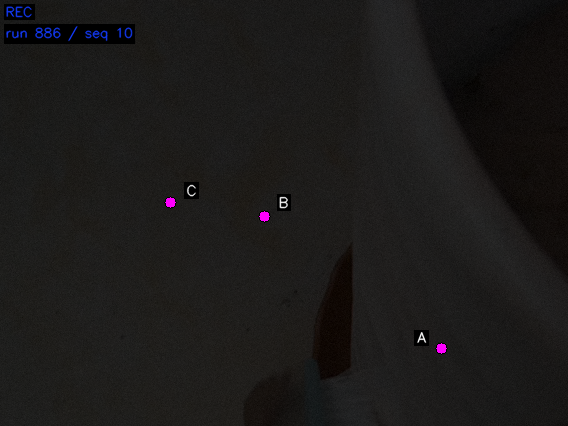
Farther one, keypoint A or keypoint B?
keypoint B
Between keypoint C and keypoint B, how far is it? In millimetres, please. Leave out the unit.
47
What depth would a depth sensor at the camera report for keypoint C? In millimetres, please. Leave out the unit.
296
